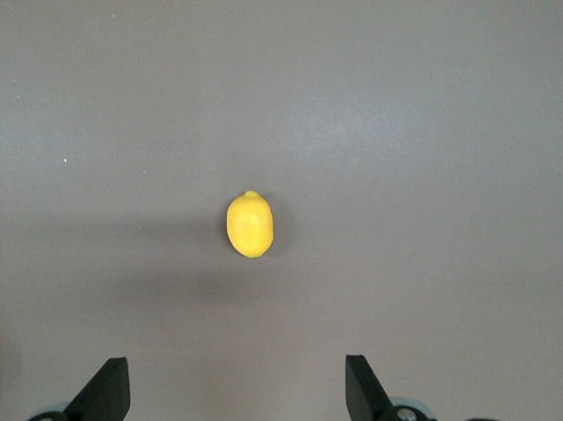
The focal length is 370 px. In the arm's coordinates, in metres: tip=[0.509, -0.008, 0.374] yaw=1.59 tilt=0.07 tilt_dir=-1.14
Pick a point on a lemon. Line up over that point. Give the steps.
Lemon: at (250, 213)
Where the gripper would land: (266, 239)
Error right in the image ≈ -0.020 m
Error up in the image ≈ 0.033 m
Image right, in the arm's axes = (cos(yaw), sin(yaw)) = (cos(1.59), sin(1.59)) = (-0.019, 1.000)
Image up, in the arm's axes = (-sin(yaw), cos(yaw)) = (-1.000, -0.019)
Move = error right * image right + error up * image up = -0.020 * (-0.019, 1.000) + 0.033 * (-1.000, -0.019) = (-0.033, -0.021) m
New position = tip + move = (0.509, -0.008) + (-0.033, -0.021) = (0.476, -0.029) m
Length of the move = sqrt((-0.033)^2 + (-0.021)^2) = 0.039 m
Lined up before the move (within 0.02 m)? 0.039 >= 0.02, so no
